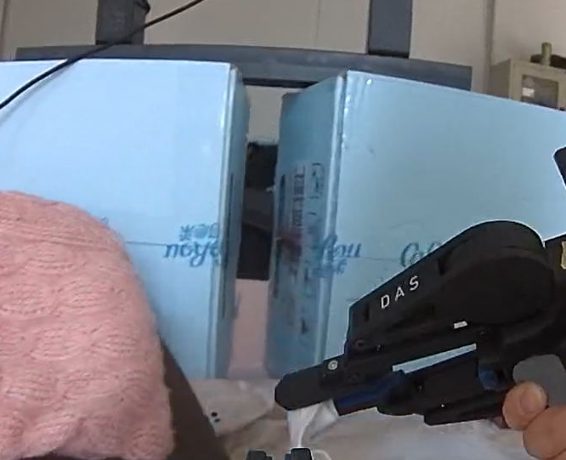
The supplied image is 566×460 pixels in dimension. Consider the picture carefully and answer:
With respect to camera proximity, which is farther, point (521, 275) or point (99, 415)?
point (99, 415)

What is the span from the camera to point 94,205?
0.468 m

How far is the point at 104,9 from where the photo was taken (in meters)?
0.548

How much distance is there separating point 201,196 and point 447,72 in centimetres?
23.6

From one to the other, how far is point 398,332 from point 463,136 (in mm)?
273

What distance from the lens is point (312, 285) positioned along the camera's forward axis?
0.492m

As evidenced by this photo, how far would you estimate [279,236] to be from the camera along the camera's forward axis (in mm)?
604

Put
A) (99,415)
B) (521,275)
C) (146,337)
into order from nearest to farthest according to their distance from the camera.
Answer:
1. (521,275)
2. (99,415)
3. (146,337)

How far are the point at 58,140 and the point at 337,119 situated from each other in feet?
0.693

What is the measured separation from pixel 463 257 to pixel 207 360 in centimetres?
28.8

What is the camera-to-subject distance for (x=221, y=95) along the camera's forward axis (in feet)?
1.508

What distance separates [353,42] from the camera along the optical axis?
13.345 ft

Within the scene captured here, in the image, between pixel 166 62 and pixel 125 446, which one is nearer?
pixel 125 446

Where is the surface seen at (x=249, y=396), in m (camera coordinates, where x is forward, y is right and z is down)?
(0.414, -0.023, 0.111)

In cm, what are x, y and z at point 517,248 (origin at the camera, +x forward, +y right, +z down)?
(22.5, 8.7, 0.5)

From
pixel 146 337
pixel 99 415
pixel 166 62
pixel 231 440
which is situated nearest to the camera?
pixel 99 415

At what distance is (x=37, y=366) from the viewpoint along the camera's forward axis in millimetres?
260

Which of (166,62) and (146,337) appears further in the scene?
(166,62)

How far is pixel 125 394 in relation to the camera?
0.880 feet

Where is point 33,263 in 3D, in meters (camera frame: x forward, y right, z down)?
(0.285, -0.118, 0.014)

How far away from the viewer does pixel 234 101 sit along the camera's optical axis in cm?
46.4

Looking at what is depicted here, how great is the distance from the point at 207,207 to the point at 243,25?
3.795m

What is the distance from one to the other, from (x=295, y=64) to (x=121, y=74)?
0.154 meters
